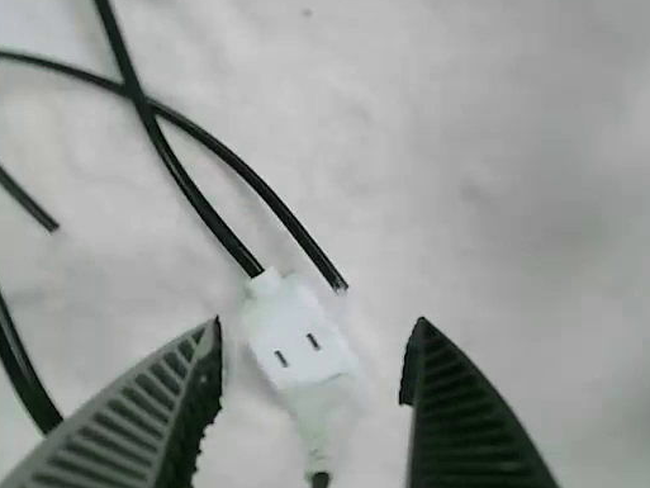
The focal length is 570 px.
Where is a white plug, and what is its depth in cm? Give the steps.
Location: (300, 349)
Opposite edges: (271, 383), (348, 347)
Apparent span = √((348 − 271)² + (383 − 347)²) = 85 px
True span ≈ 2.8 cm
Depth = focal length × true span / apparent span = 570 × 2.8 / 85 = 18.8 cm
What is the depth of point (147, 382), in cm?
10.6
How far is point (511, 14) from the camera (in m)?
0.172
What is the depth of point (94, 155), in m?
0.193
